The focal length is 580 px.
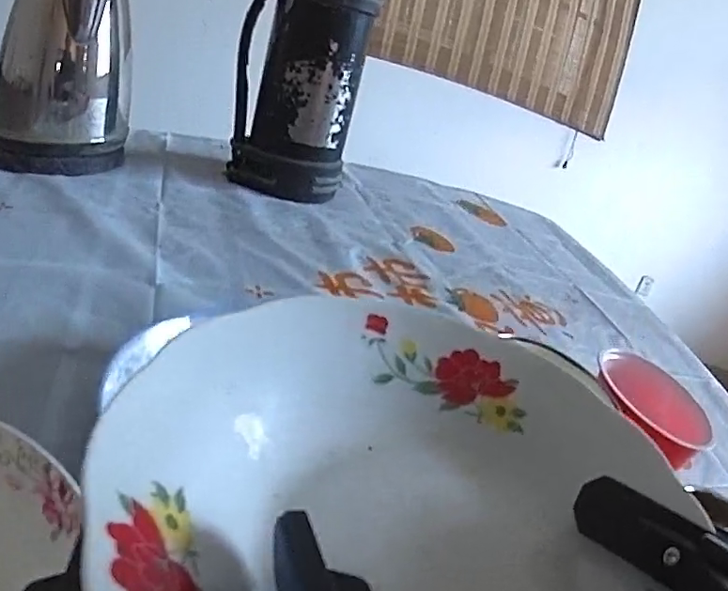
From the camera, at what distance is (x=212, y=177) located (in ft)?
2.074

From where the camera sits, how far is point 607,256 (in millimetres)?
2503

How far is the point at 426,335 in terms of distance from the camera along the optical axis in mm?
195

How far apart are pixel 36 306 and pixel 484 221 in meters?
0.644

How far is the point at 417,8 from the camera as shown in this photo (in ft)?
6.063

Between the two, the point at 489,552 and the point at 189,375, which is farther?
the point at 489,552

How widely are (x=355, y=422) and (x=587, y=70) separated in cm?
231.6

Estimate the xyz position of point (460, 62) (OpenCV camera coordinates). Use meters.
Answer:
(0.392, -0.841, 1.966)

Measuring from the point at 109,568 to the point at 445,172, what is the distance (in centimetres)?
214.7

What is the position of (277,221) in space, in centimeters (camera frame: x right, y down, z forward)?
(-8.3, -7.3, 55.9)

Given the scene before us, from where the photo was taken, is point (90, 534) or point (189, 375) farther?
point (189, 375)

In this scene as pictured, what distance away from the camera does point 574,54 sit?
2.028 metres

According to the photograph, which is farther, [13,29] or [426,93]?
[426,93]

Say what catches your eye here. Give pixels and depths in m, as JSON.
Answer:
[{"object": "pale blue cloth", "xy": [48, 278], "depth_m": 0.353}, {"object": "red-flowered plate", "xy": [405, 494], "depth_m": 0.165}, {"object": "worn black flask", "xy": [311, 57], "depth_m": 0.570}, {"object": "steel kettle", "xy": [64, 62], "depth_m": 0.499}]

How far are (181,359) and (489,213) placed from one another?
79.6 centimetres

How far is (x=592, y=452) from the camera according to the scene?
0.594 feet

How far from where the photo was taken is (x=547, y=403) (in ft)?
0.629

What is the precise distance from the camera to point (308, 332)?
175 mm
